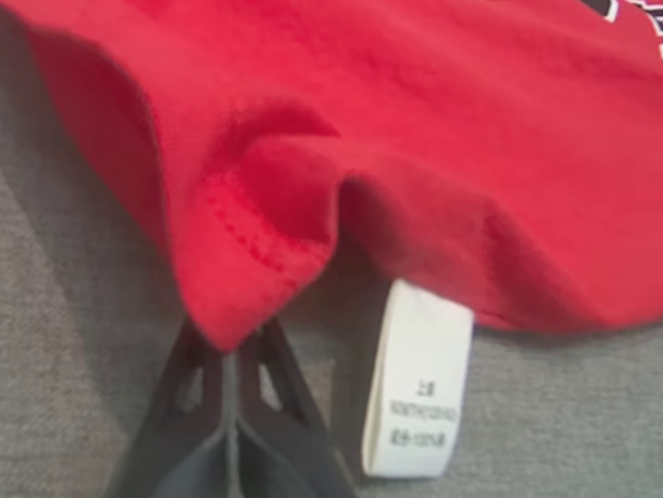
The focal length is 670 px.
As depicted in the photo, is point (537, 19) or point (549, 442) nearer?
point (549, 442)

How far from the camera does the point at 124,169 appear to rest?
0.368ft

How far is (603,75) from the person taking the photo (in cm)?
21.5

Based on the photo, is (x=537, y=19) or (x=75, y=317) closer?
(x=75, y=317)

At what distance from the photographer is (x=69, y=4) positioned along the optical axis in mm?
123

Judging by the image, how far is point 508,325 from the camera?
0.475 feet

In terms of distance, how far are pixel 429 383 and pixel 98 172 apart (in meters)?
0.070

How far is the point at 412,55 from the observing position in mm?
170

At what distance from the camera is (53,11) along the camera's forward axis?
0.386 ft

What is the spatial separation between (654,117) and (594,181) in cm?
4.8

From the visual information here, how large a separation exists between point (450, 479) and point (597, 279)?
0.207 ft

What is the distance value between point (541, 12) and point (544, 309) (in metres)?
0.117

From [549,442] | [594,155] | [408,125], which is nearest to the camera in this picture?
[549,442]

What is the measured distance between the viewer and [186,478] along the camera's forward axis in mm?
69

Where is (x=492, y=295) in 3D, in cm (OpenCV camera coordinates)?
(3.3, 1.0, 14.2)

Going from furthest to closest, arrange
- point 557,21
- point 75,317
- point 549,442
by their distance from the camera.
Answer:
1. point 557,21
2. point 549,442
3. point 75,317

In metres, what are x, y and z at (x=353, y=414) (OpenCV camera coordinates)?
(0.004, 0.030, 0.121)

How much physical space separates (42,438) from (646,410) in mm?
126

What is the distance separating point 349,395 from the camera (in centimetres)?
12.3

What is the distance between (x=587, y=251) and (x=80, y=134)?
0.390 ft

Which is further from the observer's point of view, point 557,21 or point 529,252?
point 557,21

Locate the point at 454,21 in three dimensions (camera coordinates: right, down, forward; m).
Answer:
(0.034, -0.064, 0.195)

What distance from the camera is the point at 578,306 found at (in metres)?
0.147
